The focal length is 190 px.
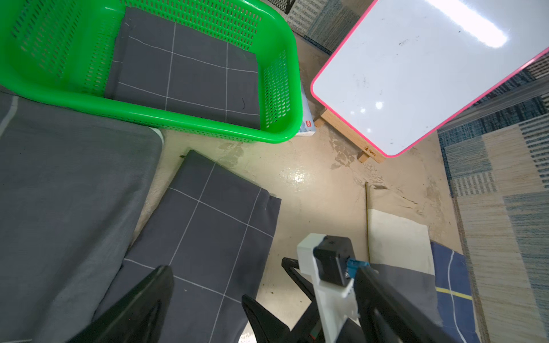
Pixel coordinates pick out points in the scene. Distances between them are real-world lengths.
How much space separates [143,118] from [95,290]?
18.4 cm

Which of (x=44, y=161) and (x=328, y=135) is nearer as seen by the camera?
(x=44, y=161)

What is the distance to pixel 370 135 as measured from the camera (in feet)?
1.437

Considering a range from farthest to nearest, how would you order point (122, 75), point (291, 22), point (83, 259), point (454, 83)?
point (291, 22), point (454, 83), point (122, 75), point (83, 259)

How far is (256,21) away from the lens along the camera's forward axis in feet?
1.194

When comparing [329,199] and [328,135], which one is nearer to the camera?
[329,199]

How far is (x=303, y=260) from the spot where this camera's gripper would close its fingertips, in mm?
105

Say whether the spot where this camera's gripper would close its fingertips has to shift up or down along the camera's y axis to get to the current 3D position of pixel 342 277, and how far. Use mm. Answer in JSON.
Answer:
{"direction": "down", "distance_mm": 40}

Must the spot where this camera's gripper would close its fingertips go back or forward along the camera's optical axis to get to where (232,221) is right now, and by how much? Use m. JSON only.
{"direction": "forward", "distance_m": 0.213}

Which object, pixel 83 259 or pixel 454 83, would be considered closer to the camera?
pixel 83 259

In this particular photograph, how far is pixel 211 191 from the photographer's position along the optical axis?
30.4cm

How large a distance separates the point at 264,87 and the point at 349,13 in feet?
1.073

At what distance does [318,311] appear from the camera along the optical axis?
0.201 m

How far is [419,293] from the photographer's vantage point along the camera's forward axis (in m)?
0.444

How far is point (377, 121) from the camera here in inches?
16.36

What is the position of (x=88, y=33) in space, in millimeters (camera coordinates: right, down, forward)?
(-278, -194, 297)

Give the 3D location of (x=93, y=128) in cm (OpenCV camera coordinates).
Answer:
(-22.7, -4.7, 25.0)

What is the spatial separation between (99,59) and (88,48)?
0.064 ft

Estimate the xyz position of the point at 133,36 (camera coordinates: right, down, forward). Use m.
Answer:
(-0.213, -0.194, 0.304)

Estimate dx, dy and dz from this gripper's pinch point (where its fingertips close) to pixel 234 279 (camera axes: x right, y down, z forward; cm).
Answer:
(-5.0, 10.8, 19.5)

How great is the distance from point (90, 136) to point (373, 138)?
51.1 cm

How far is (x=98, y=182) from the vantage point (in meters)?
0.243

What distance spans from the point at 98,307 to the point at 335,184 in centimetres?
42.4

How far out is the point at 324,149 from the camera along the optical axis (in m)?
0.453

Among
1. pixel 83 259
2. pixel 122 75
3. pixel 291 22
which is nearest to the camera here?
pixel 83 259

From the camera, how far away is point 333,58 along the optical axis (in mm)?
364

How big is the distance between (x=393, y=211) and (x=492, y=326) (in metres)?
0.476
